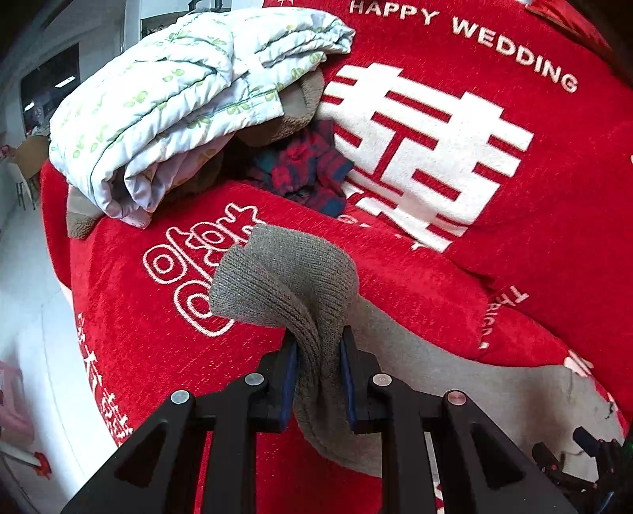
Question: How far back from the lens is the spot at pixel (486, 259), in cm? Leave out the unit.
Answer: 31.0

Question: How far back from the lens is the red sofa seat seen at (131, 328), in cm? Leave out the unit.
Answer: 19.5

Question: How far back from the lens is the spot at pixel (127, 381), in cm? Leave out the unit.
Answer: 16.2

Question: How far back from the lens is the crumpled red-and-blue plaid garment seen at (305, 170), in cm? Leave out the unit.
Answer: 35.0

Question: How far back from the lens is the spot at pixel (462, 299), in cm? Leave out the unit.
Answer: 30.0

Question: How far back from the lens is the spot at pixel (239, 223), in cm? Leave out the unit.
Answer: 31.3

